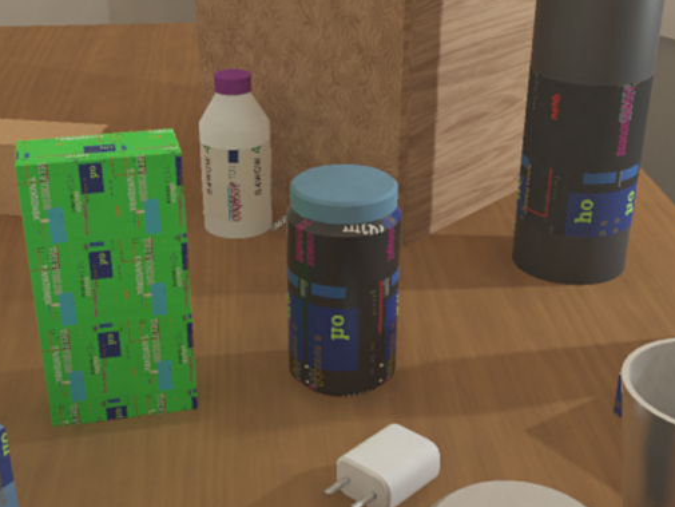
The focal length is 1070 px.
Operator: Please report the distance between the lens and the jar at 342,278. Give it in mm.
Robot: approximately 637 millimeters
Operator: depth of point 239,277
Give it in mm.
Robot: approximately 830 millimeters
Operator: Compute the depth of the box at 110,273 in camera coordinates. Give it in mm.
Robot: approximately 611 millimeters
Operator: What is the depth value of the plug at 386,468 in mm?
Robot: approximately 570 millimeters
Operator: Is point 103,153 less than 800 millimeters out from the lens?
Robot: yes
Operator: Measure how much further back point 116,67 is relative to point 149,438. Give it in mm.
Robot: approximately 721 millimeters
Operator: What's the z-distance of point 420,118 from the camera in mm?
Robot: approximately 846 millimeters
